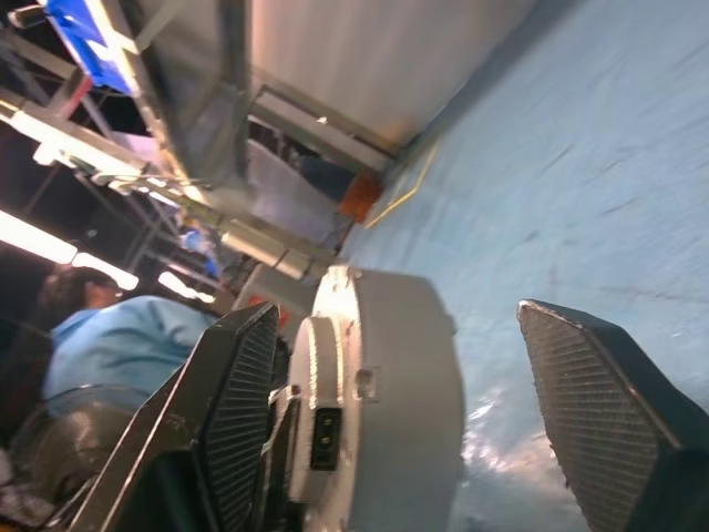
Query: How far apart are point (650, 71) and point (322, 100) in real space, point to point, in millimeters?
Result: 837 millimeters
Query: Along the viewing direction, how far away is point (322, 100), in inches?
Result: Roughly 39.7 inches.
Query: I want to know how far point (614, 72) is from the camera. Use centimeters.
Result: 29.4 centimeters or so.
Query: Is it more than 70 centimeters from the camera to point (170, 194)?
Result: Yes
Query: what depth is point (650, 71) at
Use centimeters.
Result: That's 25.4 centimeters.
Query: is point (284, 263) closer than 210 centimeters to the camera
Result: Yes
